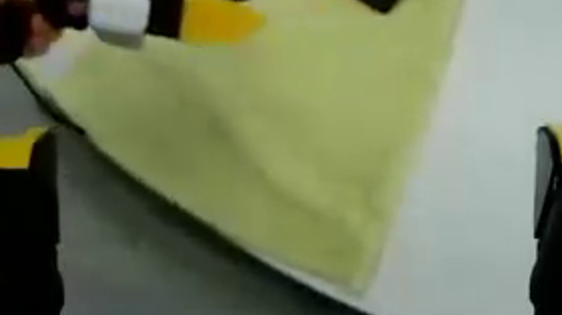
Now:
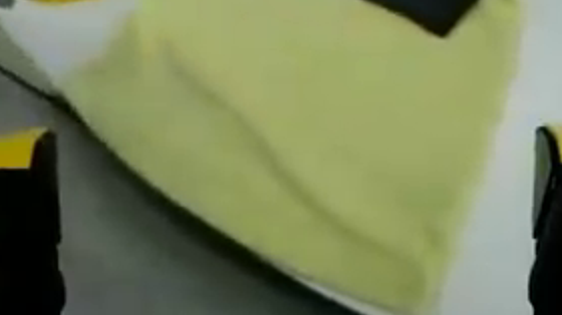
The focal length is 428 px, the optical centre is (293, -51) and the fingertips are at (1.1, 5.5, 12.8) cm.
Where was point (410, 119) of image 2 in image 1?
[352, 94]
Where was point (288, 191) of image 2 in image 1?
[247, 172]
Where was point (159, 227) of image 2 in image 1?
[142, 218]
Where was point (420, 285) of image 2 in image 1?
[359, 256]
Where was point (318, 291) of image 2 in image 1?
[274, 267]
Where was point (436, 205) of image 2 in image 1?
[376, 178]
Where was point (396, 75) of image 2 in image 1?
[341, 53]
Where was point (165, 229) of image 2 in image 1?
[147, 220]
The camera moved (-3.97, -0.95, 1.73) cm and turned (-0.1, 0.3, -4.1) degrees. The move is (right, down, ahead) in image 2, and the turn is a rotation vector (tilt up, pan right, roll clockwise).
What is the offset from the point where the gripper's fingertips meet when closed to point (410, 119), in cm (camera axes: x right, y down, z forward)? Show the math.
Same point in image 1: (352, 94)
Lens distortion: too large to triangulate
Estimated depth ≈ 22.7 cm
Right of the camera ≈ 6.8 cm
Down from the camera ≈ 9.8 cm
From the fingertips = (right, down, depth) - fingertips = (6.8, 9.8, 22.7) - (1.1, 5.5, 12.8) = (5.7, 4.3, 9.9) cm
Between the fingers? no
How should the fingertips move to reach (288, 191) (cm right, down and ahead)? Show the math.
Same point in image 1: (247, 172)
Lens distortion: too large to triangulate
Estimated depth ≈ 22.1 cm
Right of the camera ≈ -0.3 cm
Down from the camera ≈ 14.2 cm
From the fingertips = (right, down, depth) - fingertips = (-0.3, 14.2, 22.1) - (1.1, 5.5, 12.8) = (-1.4, 8.7, 9.3) cm
Between the fingers? no
